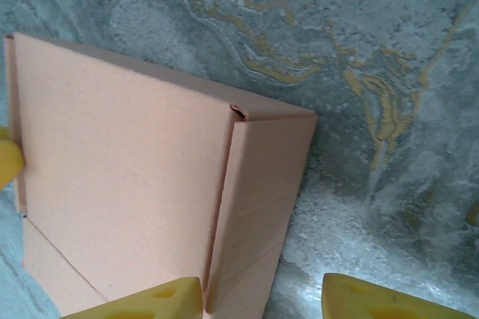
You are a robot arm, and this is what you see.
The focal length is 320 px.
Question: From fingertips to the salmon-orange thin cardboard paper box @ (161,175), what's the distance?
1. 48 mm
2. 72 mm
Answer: 1

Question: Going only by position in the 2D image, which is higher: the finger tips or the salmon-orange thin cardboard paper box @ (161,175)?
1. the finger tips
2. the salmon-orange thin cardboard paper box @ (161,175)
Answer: 2

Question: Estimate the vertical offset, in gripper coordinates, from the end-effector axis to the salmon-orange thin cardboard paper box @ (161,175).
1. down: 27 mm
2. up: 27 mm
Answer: 2

